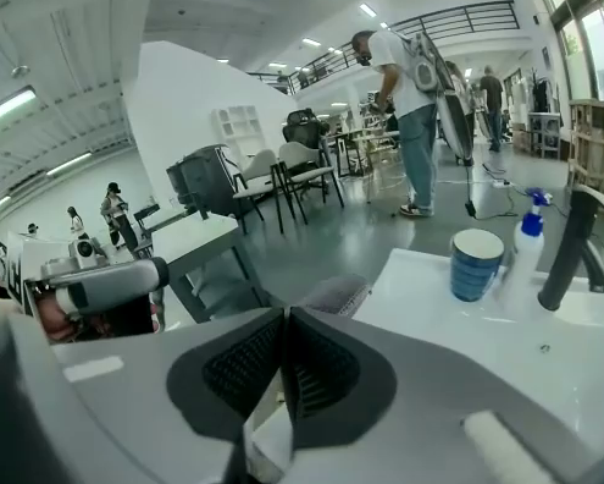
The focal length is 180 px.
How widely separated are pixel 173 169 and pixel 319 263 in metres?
2.401

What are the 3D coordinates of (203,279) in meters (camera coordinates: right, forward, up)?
(-0.604, 1.050, -0.242)

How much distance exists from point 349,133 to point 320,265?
2318 mm

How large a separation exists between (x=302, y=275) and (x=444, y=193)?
169.0cm

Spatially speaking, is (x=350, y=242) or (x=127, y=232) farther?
(x=127, y=232)

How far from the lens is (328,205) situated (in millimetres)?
2096

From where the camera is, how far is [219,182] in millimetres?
2179

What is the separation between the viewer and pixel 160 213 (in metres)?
1.837

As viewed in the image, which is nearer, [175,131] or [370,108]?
[370,108]

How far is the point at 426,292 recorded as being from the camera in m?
0.285

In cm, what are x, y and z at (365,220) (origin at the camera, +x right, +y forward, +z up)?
(56.0, 158.3, 18.1)

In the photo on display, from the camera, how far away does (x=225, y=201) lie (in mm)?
2280

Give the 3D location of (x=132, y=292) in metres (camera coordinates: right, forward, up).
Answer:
(-0.120, 0.102, -0.040)

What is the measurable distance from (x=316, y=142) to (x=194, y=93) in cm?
259.5

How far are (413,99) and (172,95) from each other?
11.538 feet

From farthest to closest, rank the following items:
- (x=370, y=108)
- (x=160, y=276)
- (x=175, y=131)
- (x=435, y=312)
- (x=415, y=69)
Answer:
(x=175, y=131) → (x=370, y=108) → (x=415, y=69) → (x=435, y=312) → (x=160, y=276)

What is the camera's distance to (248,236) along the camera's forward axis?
6.175 feet

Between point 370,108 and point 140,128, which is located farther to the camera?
point 140,128

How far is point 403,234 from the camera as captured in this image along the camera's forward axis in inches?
49.93

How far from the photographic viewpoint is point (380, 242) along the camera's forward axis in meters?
1.258

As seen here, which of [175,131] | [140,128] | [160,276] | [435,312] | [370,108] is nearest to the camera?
[160,276]

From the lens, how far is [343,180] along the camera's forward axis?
2957 millimetres

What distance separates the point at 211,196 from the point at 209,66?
117.94 inches
